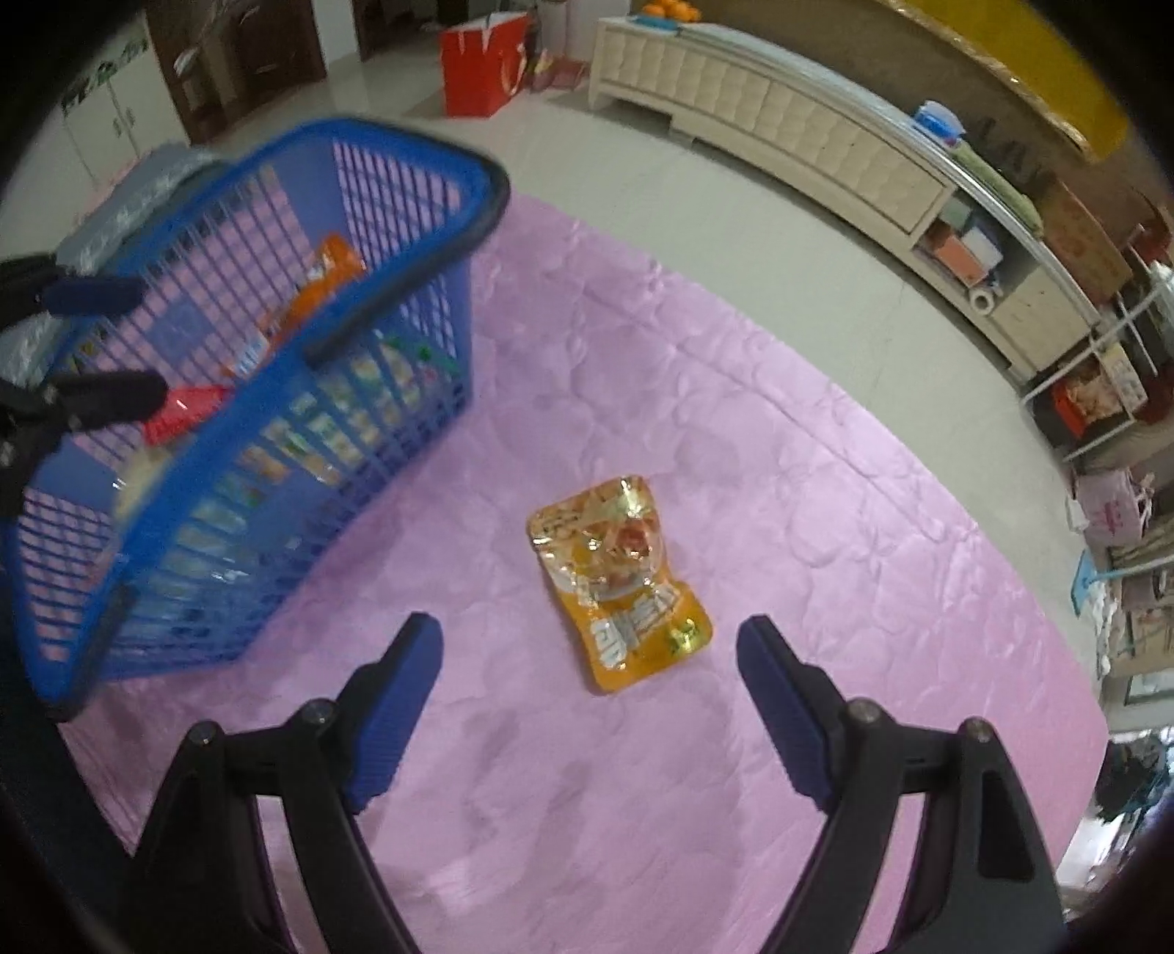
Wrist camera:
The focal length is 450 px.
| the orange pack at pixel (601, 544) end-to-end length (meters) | 0.090 |
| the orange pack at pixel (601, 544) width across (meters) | 0.052 |
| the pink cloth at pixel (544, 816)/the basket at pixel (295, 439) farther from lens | pink cloth |
